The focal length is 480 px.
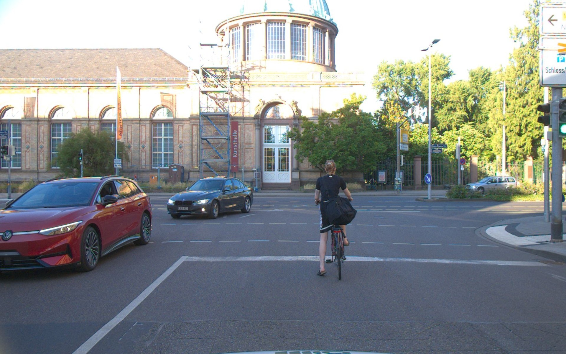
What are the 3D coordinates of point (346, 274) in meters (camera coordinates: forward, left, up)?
(7.38, -0.91, -1.49)

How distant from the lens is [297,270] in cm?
776

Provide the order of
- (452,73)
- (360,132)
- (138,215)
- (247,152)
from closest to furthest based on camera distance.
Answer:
(138,215)
(360,132)
(247,152)
(452,73)

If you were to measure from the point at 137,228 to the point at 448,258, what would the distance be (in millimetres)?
6392

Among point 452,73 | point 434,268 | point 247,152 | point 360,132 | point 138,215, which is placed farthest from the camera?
point 452,73

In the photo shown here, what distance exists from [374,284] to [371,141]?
37.0 metres

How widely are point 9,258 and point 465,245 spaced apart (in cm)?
920

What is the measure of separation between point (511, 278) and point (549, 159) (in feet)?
148

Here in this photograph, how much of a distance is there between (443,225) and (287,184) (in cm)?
2944

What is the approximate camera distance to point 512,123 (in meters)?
45.3

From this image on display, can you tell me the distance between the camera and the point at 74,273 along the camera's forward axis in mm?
7758

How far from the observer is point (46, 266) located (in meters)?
7.40

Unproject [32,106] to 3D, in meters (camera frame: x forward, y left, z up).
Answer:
(45.89, 24.59, 6.20)

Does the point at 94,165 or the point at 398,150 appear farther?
the point at 398,150

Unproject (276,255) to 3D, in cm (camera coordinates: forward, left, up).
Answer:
(917, 22, -149)

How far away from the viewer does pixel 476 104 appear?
75762mm

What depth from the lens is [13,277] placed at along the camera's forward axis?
24.7 feet

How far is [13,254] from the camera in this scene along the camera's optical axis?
7385 mm

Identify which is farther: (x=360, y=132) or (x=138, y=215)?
(x=360, y=132)

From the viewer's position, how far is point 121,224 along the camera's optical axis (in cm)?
923

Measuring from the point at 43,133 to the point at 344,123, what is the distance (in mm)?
28909

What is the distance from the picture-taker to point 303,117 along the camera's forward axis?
42.7 meters

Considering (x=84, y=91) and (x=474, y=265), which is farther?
(x=84, y=91)
